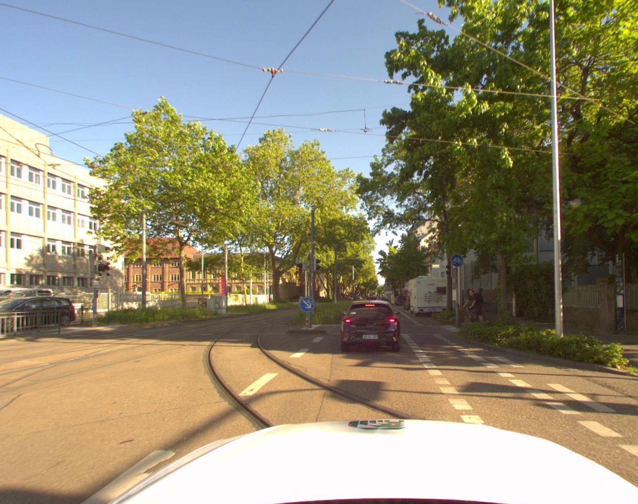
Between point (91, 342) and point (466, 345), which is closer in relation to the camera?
point (466, 345)

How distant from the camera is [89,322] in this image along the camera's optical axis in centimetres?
2042

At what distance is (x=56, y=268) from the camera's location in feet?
186

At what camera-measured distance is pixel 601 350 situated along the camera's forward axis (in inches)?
258

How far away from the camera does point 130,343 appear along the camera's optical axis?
42.7 ft

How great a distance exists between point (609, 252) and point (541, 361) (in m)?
9.60

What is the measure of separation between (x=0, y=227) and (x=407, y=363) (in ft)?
193

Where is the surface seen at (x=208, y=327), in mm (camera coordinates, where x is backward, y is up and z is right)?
(-19409, -4088, -5764)

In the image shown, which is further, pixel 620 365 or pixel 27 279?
pixel 27 279

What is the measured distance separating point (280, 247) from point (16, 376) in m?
41.2

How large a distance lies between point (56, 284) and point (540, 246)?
6498cm

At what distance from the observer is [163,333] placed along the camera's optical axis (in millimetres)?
16756

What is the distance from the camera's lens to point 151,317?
21.9 metres

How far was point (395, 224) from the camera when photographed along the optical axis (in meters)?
23.1

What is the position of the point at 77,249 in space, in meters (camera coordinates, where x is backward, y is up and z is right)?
(-66.96, -0.12, -40.58)

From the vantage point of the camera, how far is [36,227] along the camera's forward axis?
5455cm

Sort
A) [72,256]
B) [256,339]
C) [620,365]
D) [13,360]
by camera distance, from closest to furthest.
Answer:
[620,365], [13,360], [256,339], [72,256]

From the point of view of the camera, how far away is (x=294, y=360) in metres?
8.32

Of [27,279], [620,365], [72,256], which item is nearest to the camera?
[620,365]

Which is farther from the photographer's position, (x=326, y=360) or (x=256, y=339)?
(x=256, y=339)

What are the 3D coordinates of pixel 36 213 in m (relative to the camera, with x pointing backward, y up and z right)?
(-55.44, 4.91, -38.34)

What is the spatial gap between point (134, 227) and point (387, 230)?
55.3 ft

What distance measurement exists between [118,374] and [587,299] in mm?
15746
